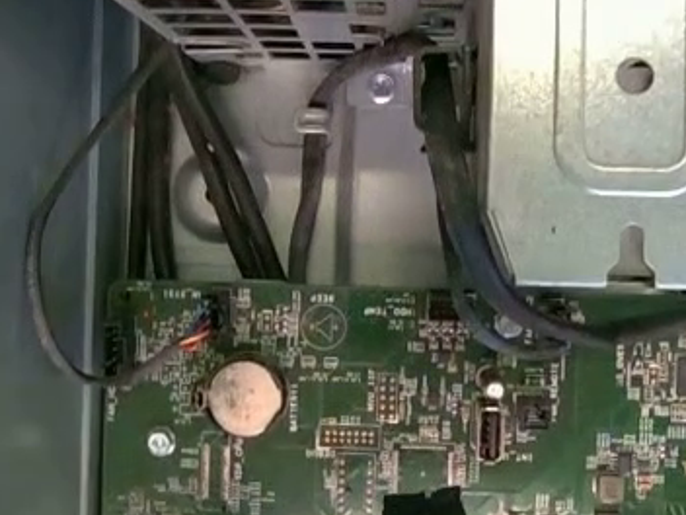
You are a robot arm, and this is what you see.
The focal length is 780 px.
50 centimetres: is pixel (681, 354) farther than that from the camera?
No

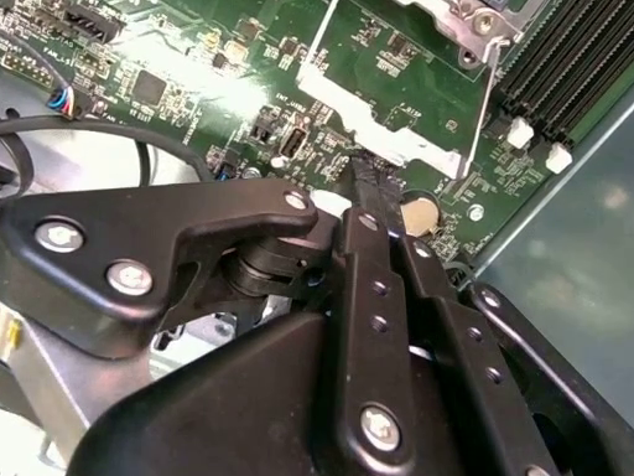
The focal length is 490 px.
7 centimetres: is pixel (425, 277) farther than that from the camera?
Yes

